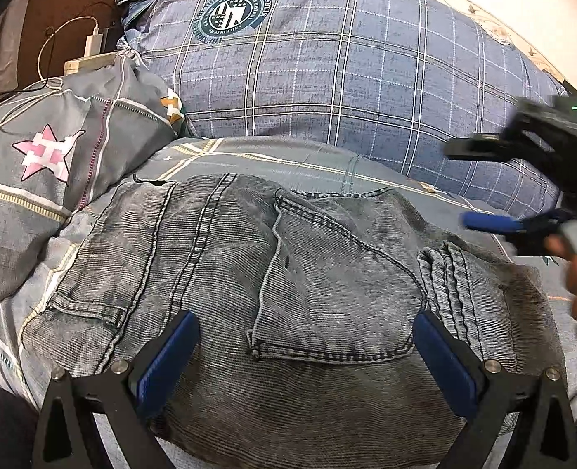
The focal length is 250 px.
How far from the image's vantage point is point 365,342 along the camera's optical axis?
0.138m

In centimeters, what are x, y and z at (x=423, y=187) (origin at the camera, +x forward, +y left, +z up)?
(39.6, -23.7, 8.5)

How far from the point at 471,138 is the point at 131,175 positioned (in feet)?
1.285

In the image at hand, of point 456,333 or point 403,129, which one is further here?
point 403,129

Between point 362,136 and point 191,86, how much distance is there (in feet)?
1.141

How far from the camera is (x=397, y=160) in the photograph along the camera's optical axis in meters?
0.455

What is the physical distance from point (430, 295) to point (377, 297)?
4.8 cm

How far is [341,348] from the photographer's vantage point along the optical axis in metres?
0.132

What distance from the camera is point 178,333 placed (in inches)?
3.65

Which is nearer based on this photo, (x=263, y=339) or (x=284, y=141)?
(x=263, y=339)

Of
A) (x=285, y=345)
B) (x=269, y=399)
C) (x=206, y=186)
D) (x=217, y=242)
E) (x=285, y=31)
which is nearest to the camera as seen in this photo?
(x=269, y=399)

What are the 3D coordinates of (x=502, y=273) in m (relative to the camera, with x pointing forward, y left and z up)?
(0.189, -0.218, -0.039)

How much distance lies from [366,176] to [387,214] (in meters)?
0.149

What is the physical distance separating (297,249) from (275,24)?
45.7 centimetres

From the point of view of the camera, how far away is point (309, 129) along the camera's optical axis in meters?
0.441

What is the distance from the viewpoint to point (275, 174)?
31.8 cm

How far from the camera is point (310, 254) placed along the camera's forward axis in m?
0.175

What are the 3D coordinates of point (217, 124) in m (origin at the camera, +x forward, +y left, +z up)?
(0.452, 0.142, 0.215)

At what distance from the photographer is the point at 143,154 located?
33.0cm

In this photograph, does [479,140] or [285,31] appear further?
[285,31]

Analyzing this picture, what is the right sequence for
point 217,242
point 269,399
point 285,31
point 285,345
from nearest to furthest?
point 269,399, point 285,345, point 217,242, point 285,31

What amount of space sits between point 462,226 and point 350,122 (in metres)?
0.268

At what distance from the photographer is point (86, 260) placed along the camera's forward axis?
137 millimetres
